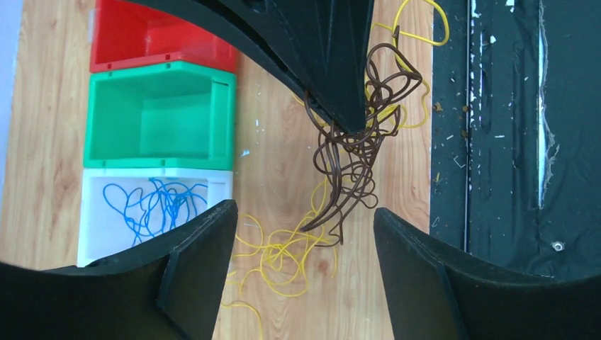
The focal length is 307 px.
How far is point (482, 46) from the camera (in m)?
0.33
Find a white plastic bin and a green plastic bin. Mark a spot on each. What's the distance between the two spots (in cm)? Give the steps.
White plastic bin: pixel (156, 174), depth ≈ 34.2 cm
Green plastic bin: pixel (113, 120), depth ≈ 40.6 cm
Gap in the image plane ≈ 11.5 cm
Depth gap = 40.6 - 34.2 = 6.4 cm
Distance = sqrt(gap in the image plane^2 + depth gap^2) = sqrt(11.5^2 + 6.4^2) = 13.2 cm
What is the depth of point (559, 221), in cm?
29.0
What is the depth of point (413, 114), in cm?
34.2
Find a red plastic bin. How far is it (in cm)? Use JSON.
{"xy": [142, 36], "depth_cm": 45.0}
